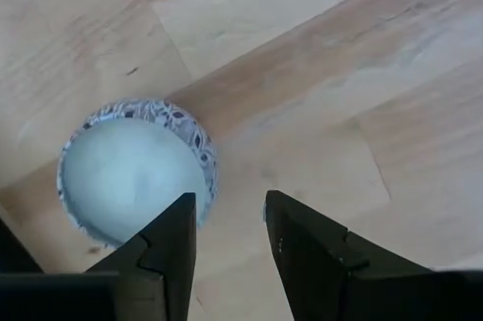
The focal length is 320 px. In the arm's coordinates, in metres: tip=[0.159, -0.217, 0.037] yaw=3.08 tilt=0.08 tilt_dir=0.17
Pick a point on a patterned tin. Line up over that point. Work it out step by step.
Patterned tin: pixel (131, 172)
Going straight down, the gripper lands at: (227, 150)
Error right in the image: about -0.038 m
Error up in the image: about 0.003 m
Image right, in the arm's axes = (cos(yaw), sin(yaw)) = (cos(3.08), sin(3.08)) = (-0.998, 0.062)
Image up, in the arm's axes = (-sin(yaw), cos(yaw)) = (-0.062, -0.998)
Move = error right * image right + error up * image up = -0.038 * (-0.998, 0.062) + 0.003 * (-0.062, -0.998) = (0.038, -0.005) m
Goal = tip + move = (0.159, -0.217) + (0.038, -0.005) = (0.197, -0.222) m
Distance to move = sqrt(0.038^2 + (-0.005)^2) = 0.038 m
Lined up before moving (within 0.02 m)? 0.038 >= 0.02, so no
